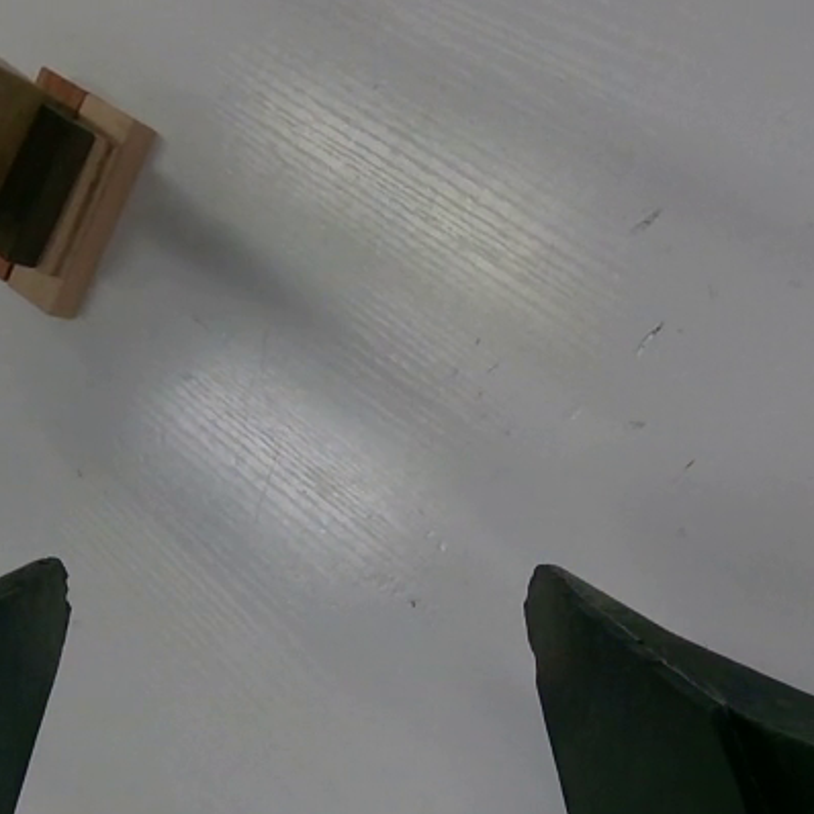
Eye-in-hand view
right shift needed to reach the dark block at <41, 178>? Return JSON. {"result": false}
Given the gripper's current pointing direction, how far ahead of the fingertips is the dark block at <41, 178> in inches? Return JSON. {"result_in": 8.0}
